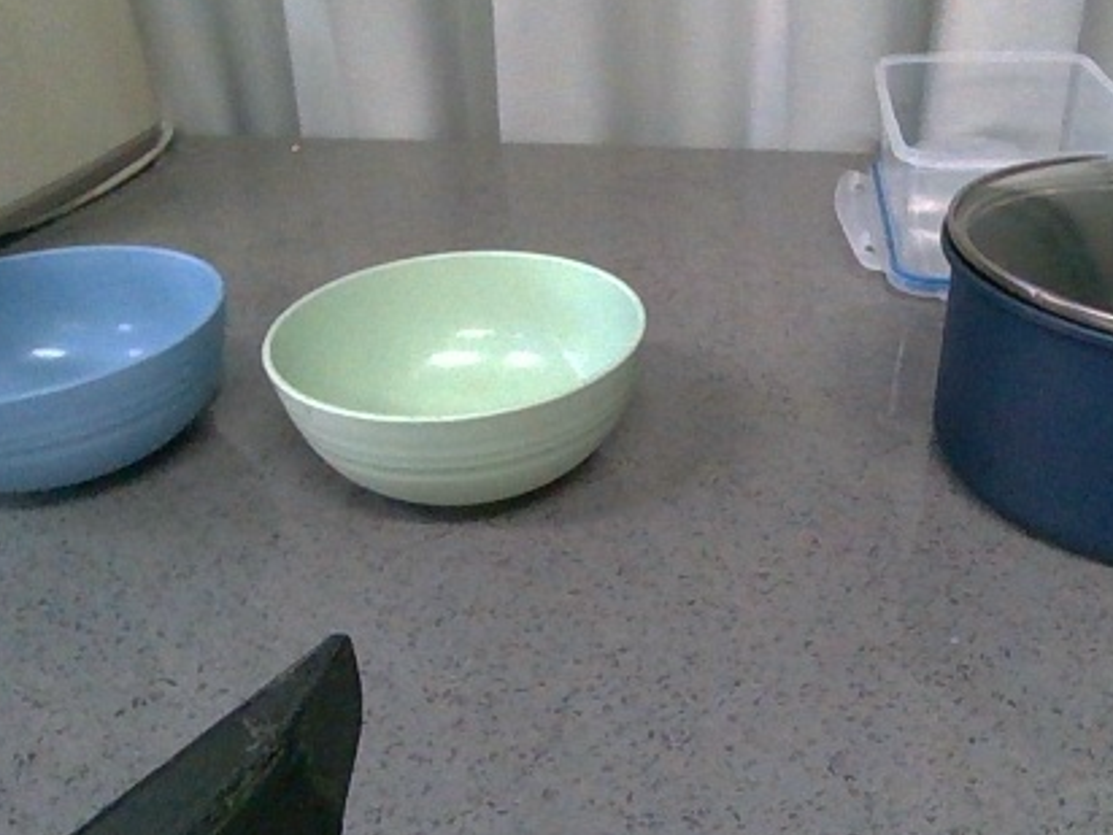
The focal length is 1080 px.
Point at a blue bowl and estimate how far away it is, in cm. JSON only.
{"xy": [76, 385], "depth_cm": 35.2}
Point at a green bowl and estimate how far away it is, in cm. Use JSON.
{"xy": [449, 376], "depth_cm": 44.4}
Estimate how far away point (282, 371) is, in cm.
37.3
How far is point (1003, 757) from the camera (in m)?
0.290
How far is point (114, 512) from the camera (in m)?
0.389
